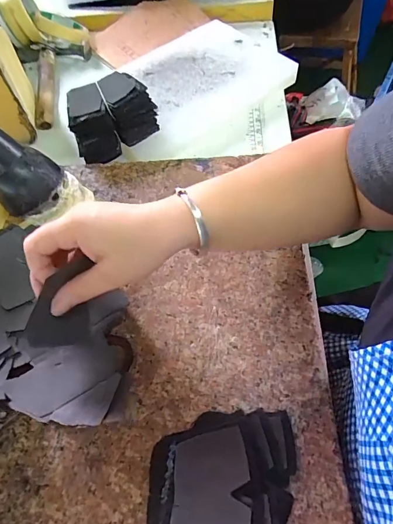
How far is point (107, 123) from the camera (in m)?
0.465
